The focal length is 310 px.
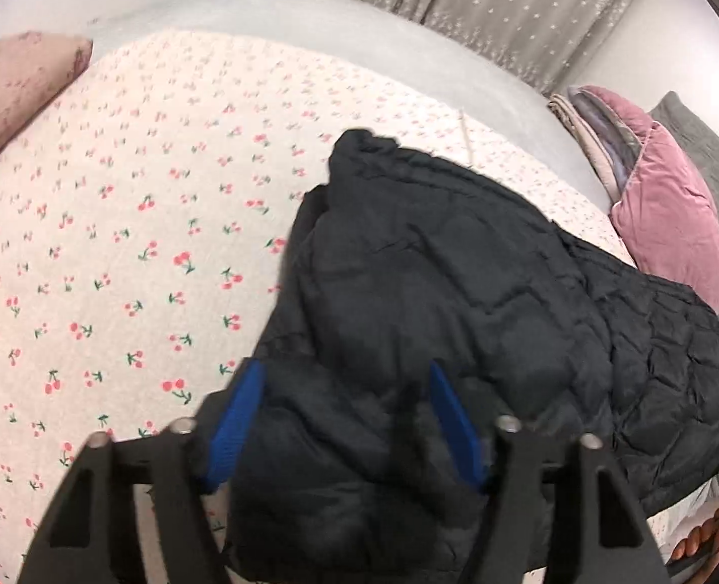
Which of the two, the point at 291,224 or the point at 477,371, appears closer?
the point at 477,371

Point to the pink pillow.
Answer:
[669, 206]

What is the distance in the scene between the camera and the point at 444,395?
0.09 meters

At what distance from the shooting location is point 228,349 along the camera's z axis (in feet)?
0.58

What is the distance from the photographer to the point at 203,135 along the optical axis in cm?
24.3

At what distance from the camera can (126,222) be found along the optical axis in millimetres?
180

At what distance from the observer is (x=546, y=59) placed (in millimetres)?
1395

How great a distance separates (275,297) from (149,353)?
9.3 centimetres

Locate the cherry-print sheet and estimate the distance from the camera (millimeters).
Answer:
(105, 271), 160 millimeters

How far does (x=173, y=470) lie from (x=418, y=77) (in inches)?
23.52

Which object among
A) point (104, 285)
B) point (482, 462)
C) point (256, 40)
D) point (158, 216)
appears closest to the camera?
point (482, 462)

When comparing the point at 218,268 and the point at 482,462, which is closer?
the point at 482,462

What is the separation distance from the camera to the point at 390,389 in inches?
6.15

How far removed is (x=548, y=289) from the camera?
0.24m

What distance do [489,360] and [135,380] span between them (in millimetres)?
221

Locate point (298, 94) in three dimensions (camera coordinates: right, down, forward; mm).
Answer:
(-73, -244, 323)

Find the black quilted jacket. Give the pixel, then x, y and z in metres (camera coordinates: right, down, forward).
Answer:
[457, 297], at (0.067, 0.003, 0.204)

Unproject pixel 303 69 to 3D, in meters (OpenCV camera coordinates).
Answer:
(-0.076, -0.316, 0.354)

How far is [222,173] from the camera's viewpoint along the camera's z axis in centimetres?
23.2

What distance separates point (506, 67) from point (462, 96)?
5.889ft
